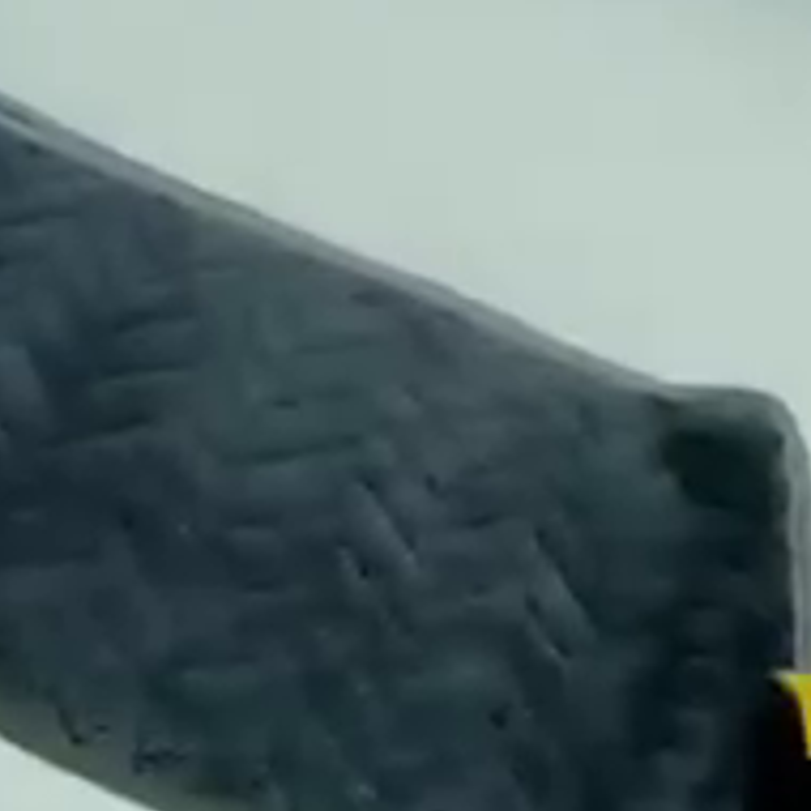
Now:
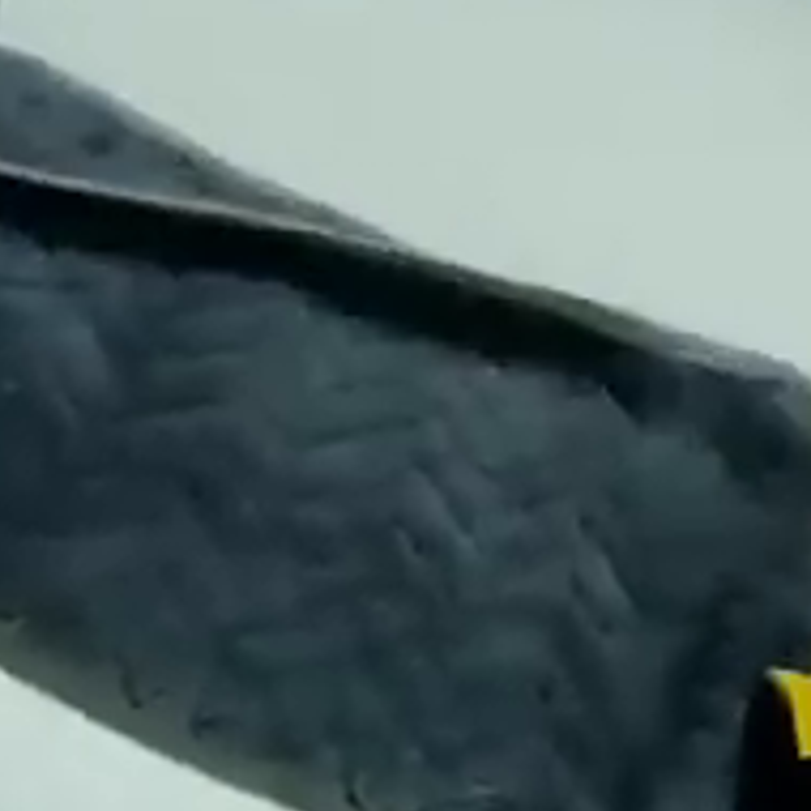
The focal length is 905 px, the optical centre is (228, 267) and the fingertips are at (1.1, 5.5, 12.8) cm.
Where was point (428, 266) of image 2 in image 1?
[369, 274]
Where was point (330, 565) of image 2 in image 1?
[272, 590]
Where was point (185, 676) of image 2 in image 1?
[124, 711]
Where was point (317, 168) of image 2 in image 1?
[253, 175]
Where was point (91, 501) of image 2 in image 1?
[23, 531]
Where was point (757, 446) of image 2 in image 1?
[709, 449]
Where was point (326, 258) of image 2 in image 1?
[262, 270]
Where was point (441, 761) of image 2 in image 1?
[393, 794]
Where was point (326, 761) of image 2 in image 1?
[274, 797]
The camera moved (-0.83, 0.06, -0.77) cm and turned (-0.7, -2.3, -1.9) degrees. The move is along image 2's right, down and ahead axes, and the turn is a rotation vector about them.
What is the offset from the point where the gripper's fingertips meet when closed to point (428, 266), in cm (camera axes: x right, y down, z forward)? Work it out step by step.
In image 1: (369, 274)
Lens distortion: too large to triangulate
Depth: about 27.7 cm
Right of the camera = (x - centre x) * depth / focal length = (428 - 228) * 27.7 / 905 = 6.1 cm
Down from the camera = (y - centre y) * depth / focal length = (266 - 267) * 27.7 / 905 = 0.0 cm
From the fingertips = (right, down, depth) - fingertips = (6.1, 0.0, 27.7) - (1.1, 5.5, 12.8) = (5.0, -5.5, 14.9) cm
Between the fingers? no
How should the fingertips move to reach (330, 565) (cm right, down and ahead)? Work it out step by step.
In image 1: (272, 590)
Lens distortion: too large to triangulate
Depth: about 20.4 cm
Right of the camera: about 2.4 cm
Down from the camera: about 7.0 cm
From the fingertips = (right, down, depth) - fingertips = (2.4, 7.0, 20.4) - (1.1, 5.5, 12.8) = (1.3, 1.5, 7.6) cm
Between the fingers? no
